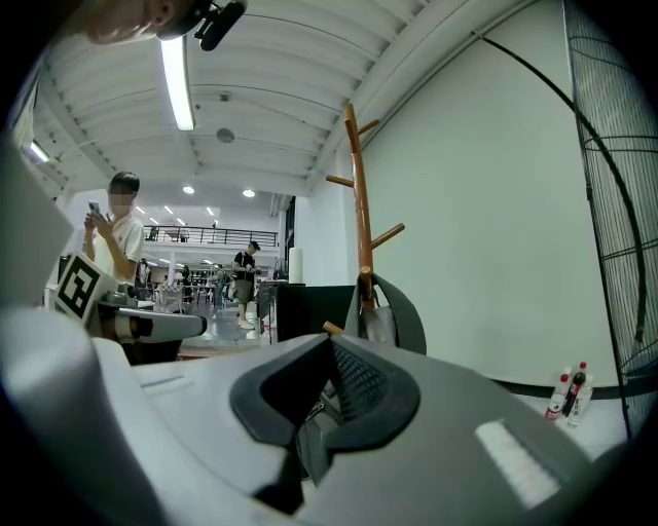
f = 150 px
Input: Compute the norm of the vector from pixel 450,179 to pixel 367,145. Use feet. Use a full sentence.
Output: The 3D distance between pixel 450,179 and pixel 367,145 comes to 3.6 feet.
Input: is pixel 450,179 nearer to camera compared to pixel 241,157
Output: yes
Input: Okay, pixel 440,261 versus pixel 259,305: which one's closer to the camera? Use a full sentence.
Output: From the camera's viewpoint, the closer of pixel 440,261 and pixel 259,305 is pixel 440,261.
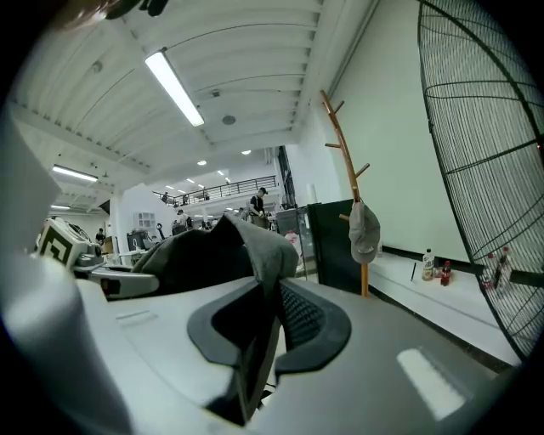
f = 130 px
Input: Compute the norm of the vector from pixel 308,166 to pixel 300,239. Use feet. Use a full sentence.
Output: The 3D distance between pixel 308,166 and pixel 300,239 comes to 5.6 feet.
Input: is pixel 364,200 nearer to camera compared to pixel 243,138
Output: yes
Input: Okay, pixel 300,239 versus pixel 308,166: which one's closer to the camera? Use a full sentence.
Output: From the camera's viewpoint, the closer of pixel 300,239 and pixel 308,166 is pixel 300,239.
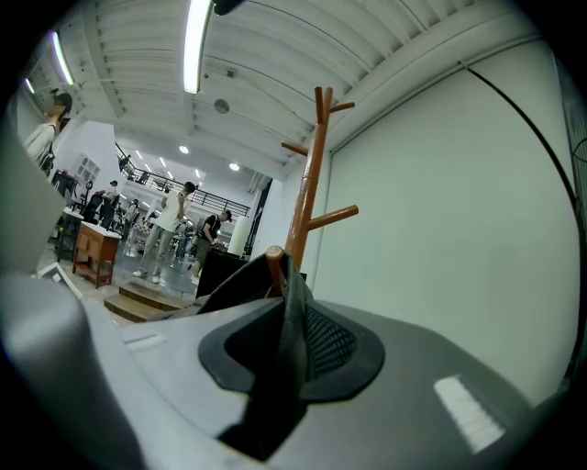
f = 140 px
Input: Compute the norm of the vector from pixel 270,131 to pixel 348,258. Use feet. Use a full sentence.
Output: The 3D distance between pixel 270,131 and pixel 348,258 comes to 6.8 feet.
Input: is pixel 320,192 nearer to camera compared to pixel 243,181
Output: yes
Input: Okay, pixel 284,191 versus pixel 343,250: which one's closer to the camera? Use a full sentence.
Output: From the camera's viewpoint, the closer of pixel 284,191 and pixel 343,250 is pixel 343,250.
